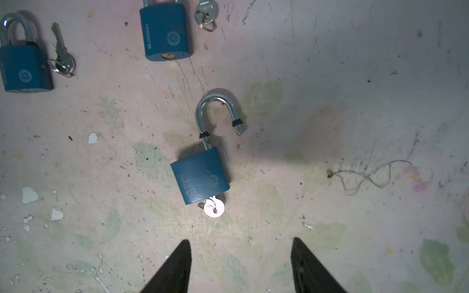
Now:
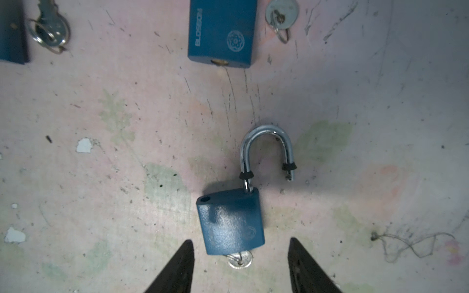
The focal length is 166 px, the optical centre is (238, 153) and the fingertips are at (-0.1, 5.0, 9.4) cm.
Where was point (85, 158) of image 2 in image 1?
[94, 147]
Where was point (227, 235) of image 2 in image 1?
[196, 184]
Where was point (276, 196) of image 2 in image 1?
[235, 151]
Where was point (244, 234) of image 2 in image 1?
[209, 182]
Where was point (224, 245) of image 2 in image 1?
[196, 193]
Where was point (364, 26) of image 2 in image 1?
[270, 4]
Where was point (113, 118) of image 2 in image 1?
[108, 114]
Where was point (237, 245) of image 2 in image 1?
[205, 191]
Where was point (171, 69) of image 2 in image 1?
[140, 71]
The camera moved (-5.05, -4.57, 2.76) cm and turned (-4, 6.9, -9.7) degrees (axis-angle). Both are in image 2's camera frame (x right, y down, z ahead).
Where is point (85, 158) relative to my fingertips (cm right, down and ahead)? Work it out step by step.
Match in image 1: (94, 147)
Lens distortion: small
With the camera's turn undone = (94, 147) rotated by (4, -6.9, 9.7) degrees = (58, 104)
Shift in y = 104 - 158 = -54 px
Pixels from centre = 104 - 153 = -49 px
Depth = (focal length * move down - pixels from centre * move ahead) / shift = (166 * (-4.57) - (-49) * 2.76) / (-54) = (-758.62 - (-135.24)) / (-54) = -623.38 / (-54) = 11.5 cm
Right of the camera = (x - centre x) * depth / focal length = (85 - 238) * 11.5 / 166 = -10.6 cm
Down from the camera = (y - centre y) * depth / focal length = (158 - 153) * 11.5 / 166 = 0.3 cm
Offset = (right, down, depth) - fingertips = (-10.6, 0.3, 11.5) - (-0.1, 5.0, 9.4) = (-10.5, -4.7, 2.1) cm
Between the fingers? no
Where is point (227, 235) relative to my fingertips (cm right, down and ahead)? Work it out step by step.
Match in image 1: (196, 184)
Lens distortion: small
With the camera's turn undone = (196, 184) rotated by (4, -6.9, 9.7) degrees = (171, 164)
Shift in y = 164 - 235 = -71 px
Pixels from centre = 164 - 153 = 11 px
Depth = (focal length * move down - pixels from centre * move ahead) / shift = (166 * (-4.57) - 11 * 2.76) / (-71) = (-758.62 - 30.36) / (-71) = -788.98 / (-71) = 11.1 cm
Right of the camera ≈ -0.7 cm
Down from the camera ≈ 5.2 cm
Offset = (right, down, depth) - fingertips = (-0.7, 5.2, 11.1) - (-0.1, 5.0, 9.4) = (-0.6, 0.2, 1.7) cm
Between the fingers? maybe
